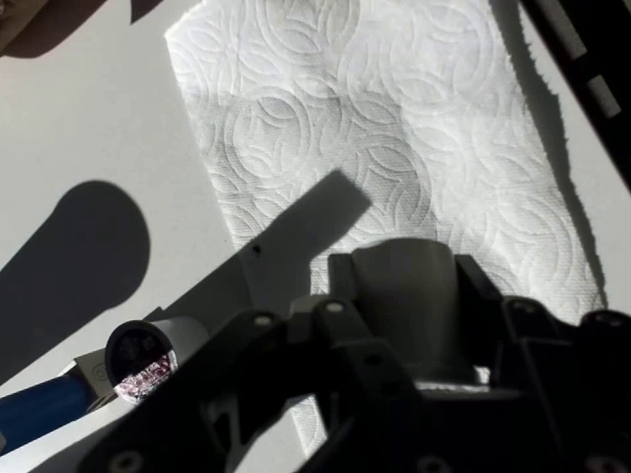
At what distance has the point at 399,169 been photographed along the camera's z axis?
258 mm

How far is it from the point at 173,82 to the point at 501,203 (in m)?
0.208

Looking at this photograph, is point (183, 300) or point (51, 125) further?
point (51, 125)

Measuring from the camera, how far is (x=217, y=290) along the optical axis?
0.985 ft

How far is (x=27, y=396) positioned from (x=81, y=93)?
0.197 m

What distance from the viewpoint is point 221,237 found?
0.297 m

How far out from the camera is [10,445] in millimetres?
252

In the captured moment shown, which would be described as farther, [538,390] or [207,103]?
[207,103]

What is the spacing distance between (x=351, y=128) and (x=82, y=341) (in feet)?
0.789

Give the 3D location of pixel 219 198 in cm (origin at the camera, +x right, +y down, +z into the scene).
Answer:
(-5.9, -2.4, 29.5)

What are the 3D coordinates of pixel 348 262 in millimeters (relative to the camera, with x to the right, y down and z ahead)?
(11, 9, 158)

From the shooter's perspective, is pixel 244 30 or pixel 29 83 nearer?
pixel 244 30

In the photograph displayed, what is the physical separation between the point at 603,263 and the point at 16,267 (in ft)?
1.251

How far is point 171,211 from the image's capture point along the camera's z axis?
308mm

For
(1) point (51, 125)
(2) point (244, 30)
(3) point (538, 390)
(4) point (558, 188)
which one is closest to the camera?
(3) point (538, 390)

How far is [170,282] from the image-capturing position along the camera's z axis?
0.312 m

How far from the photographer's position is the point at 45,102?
0.339 m

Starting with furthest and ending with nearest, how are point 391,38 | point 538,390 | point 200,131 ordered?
point 200,131
point 391,38
point 538,390

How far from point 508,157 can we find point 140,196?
0.224 meters

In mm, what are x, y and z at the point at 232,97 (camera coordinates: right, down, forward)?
(-50, -83, 287)

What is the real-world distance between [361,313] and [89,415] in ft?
0.944

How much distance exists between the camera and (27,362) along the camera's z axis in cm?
35.9

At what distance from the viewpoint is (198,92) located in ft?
0.970
